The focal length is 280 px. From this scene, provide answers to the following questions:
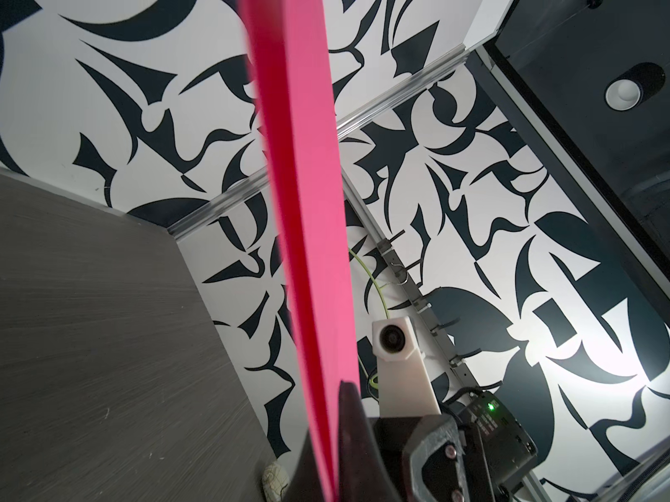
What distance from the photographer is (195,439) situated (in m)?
0.44

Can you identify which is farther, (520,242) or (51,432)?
(520,242)

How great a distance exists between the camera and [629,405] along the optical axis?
66.1 centimetres

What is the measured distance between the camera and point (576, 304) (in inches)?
27.72

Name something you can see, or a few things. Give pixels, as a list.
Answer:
- paper (306, 217)

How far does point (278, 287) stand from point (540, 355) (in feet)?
2.19

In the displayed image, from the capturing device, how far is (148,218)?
674 mm

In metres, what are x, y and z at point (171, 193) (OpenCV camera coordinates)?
(-0.380, -0.128, 0.646)

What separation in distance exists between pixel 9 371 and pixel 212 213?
0.54 meters

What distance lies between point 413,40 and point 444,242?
0.47 metres

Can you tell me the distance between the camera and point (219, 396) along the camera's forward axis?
562mm

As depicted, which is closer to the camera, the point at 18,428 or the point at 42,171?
the point at 18,428

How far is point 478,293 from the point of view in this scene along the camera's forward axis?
0.72 metres

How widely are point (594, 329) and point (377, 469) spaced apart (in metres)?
0.89

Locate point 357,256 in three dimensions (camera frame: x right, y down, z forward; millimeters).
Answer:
(61, 12, 761)

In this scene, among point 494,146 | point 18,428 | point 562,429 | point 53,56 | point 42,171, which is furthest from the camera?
point 494,146

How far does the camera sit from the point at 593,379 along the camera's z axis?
674mm

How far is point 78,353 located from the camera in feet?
1.09
